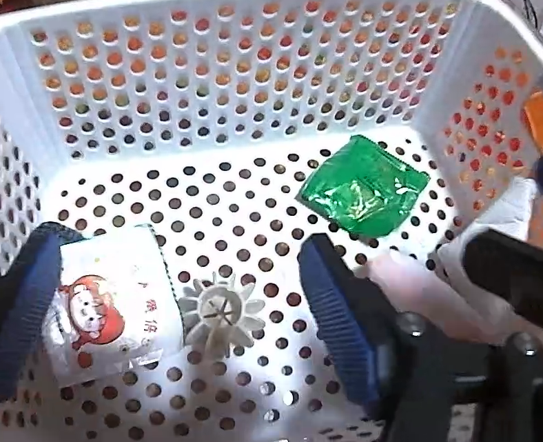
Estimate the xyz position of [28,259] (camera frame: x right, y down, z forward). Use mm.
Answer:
(-61, 12, 96)

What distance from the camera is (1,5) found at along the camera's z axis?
0.30 metres

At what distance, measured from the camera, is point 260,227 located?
249mm

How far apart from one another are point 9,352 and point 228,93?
191mm

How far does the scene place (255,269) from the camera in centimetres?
23.8

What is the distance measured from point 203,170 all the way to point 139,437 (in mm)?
162

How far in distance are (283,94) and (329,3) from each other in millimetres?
65

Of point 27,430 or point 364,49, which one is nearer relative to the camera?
point 27,430

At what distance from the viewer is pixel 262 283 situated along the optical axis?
0.769 ft

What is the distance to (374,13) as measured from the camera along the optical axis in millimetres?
208

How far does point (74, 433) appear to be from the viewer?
18.3 cm

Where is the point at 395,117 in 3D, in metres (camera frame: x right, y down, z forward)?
(0.091, -0.070, 0.291)

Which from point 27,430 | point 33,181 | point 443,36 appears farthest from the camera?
point 443,36

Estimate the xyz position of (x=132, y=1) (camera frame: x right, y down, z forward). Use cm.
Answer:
(-6.1, -9.8, 16.4)

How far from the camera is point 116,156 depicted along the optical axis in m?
0.25

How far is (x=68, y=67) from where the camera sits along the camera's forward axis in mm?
185

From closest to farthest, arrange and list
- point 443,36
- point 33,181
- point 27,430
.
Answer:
point 27,430
point 33,181
point 443,36

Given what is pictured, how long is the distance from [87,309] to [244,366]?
3.38 inches

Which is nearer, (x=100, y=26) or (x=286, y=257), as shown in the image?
(x=100, y=26)

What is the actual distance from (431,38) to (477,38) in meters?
0.03

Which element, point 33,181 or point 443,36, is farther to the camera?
point 443,36

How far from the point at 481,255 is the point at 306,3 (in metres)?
0.14

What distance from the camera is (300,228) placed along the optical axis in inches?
9.99
